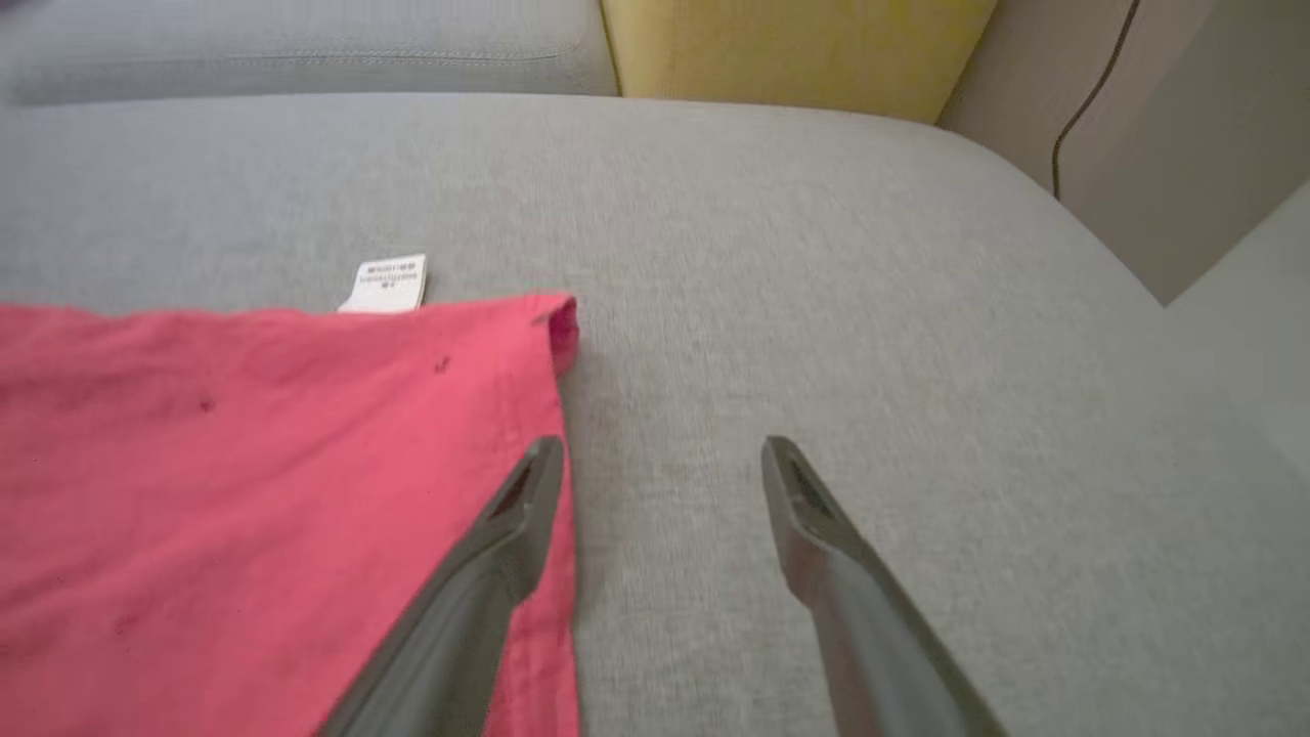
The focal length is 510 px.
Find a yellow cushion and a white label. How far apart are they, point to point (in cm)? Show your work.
Yellow cushion: at (788, 50), depth ~ 42.0 cm
White label: at (387, 282), depth ~ 18.8 cm
Gap in the image plane ~ 33.1 cm
Depth gap = 42.0 - 18.8 = 23.2 cm
Distance = sqrt(gap in the image plane**2 + depth gap**2) = sqrt(33.1**2 + 23.2**2) = 40.4 cm
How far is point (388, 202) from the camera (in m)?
0.221
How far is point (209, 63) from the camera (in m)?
0.406
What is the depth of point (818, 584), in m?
0.081
